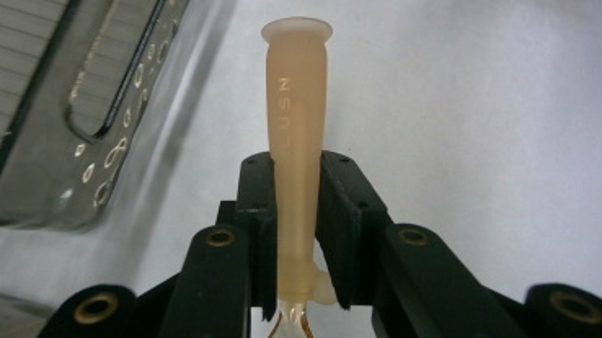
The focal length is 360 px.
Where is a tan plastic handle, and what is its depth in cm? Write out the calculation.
Location: (296, 36)
Edges: (297, 18), (297, 301)
Size in pixels = 301 - 18 = 283 px
Physical size ≈ 6.7 cm
Distance from the camera = focal length × physical size / size in pixels = 360 × 6.7 / 283 = 8.5 cm
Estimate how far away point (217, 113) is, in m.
0.172
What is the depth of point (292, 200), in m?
0.086
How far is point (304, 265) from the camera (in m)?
0.085
